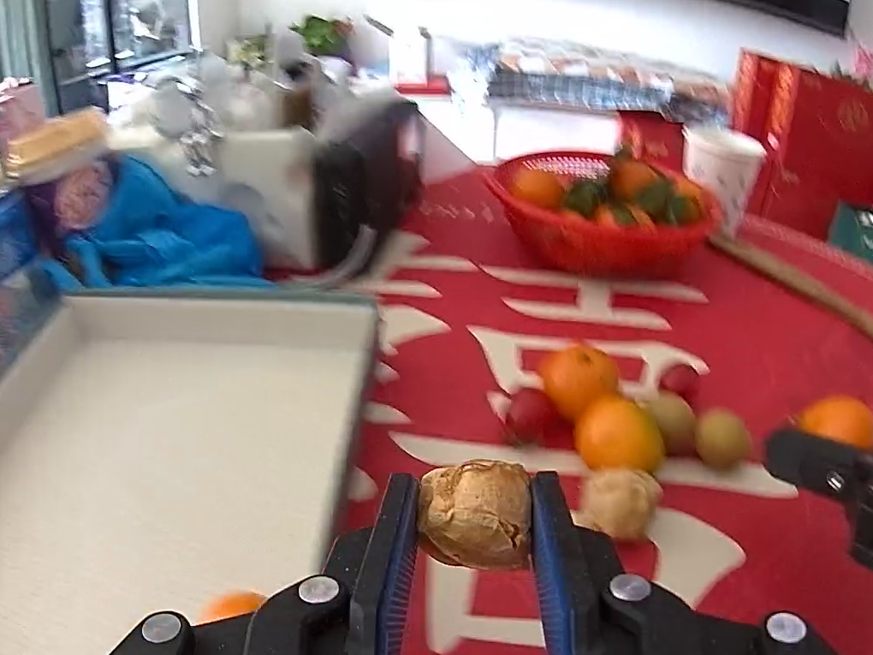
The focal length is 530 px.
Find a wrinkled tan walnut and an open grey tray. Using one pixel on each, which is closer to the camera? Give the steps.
Wrinkled tan walnut: at (474, 515), depth ≈ 10.4 cm
Open grey tray: at (142, 457), depth ≈ 20.6 cm
Depths: 10.4 < 20.6
Closer: wrinkled tan walnut
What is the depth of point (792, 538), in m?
0.185
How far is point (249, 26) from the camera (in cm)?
165.0
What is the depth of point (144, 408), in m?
0.230
